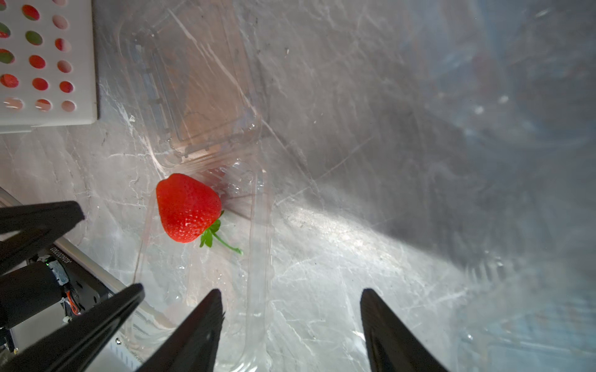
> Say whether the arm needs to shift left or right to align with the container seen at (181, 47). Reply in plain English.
Compared with the jaws, the container seen at (181, 47) is off to the left.
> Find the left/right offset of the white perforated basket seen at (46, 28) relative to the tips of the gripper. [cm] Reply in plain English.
Measured left/right from the fingertips, the white perforated basket sits 19.1cm to the left.
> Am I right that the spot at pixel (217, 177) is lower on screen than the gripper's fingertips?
No.
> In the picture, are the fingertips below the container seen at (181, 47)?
Yes.
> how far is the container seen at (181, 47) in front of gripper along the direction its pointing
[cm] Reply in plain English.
Only counting the approach direction, the container seen at (181, 47) is forward of the fingertip plane by 11.0cm.
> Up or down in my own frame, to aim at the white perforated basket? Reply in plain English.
In the wrist camera frame, the gripper points at the white perforated basket by going up.
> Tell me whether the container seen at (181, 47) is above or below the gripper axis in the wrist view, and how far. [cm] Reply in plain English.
On the wrist cam picture, the container seen at (181, 47) is away from where the fingers aim, vertically, by 10.2cm up.
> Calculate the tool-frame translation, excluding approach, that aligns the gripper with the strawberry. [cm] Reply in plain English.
The planar move that aligns the end effector with the strawberry is 6.9cm to the left and 1.4cm up.
